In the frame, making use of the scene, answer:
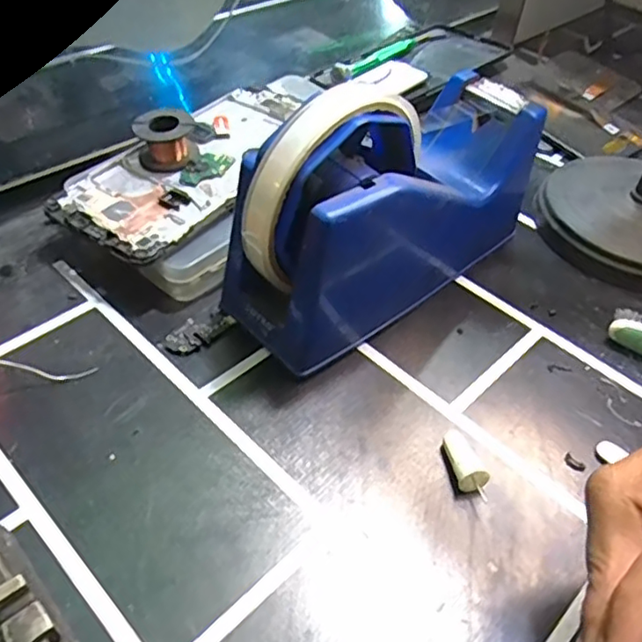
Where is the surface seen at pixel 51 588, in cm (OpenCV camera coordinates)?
(-8.5, 8.4, 19.3)

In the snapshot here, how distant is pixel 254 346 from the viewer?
269 mm

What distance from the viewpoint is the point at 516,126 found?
28.3cm

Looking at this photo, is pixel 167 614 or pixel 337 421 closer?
pixel 167 614

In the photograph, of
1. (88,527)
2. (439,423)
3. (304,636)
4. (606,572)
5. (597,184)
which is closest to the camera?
(606,572)

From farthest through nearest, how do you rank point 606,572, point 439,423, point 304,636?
point 439,423 → point 304,636 → point 606,572

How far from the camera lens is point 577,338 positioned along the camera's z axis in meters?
0.285

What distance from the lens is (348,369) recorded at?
26.6cm

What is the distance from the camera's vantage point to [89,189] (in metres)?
0.301

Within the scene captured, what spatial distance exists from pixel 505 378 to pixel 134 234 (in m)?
0.177

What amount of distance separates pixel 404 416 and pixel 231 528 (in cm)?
8.2

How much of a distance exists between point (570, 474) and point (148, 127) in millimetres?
248

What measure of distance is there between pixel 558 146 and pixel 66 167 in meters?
0.300

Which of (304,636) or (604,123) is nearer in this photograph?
(304,636)

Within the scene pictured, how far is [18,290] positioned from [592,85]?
0.421 meters

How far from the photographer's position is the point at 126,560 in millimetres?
202

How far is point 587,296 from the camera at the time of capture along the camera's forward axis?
307 millimetres

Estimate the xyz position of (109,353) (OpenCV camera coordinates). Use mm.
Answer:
(-91, 14, 263)

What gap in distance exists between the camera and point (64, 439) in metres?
0.233

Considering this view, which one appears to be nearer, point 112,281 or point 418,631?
point 418,631

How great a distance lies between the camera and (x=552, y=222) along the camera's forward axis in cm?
33.0

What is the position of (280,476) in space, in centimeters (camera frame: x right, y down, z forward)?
(-1.5, 5.7, 22.7)

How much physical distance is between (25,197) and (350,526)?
9.99 inches
